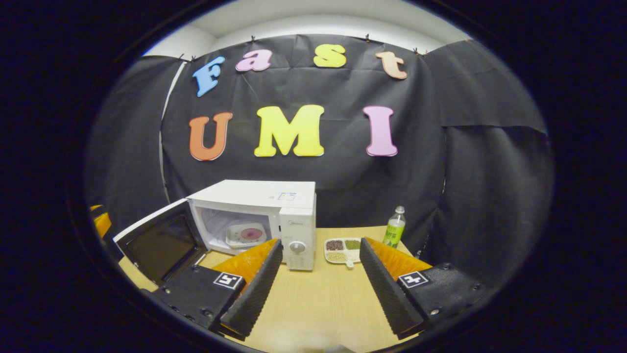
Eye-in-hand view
<question>Find the distance between the green bottle at x=394, y=228 and the camera. Reply in plain English.</question>
<answer>The depth is 46.5 cm.</answer>
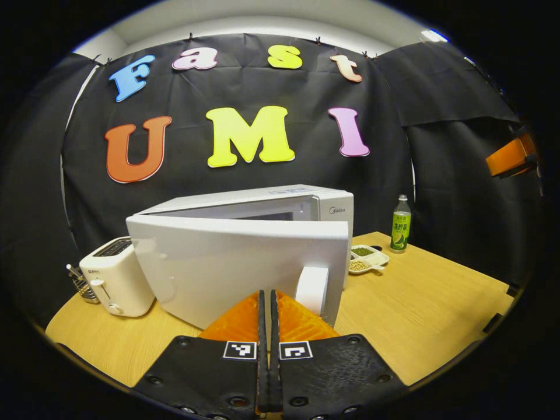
<question>Find the distance between the spot at pixel x=307, y=277 and the camera. Reply in plain English.</question>
<answer>The depth is 13.1 cm.</answer>
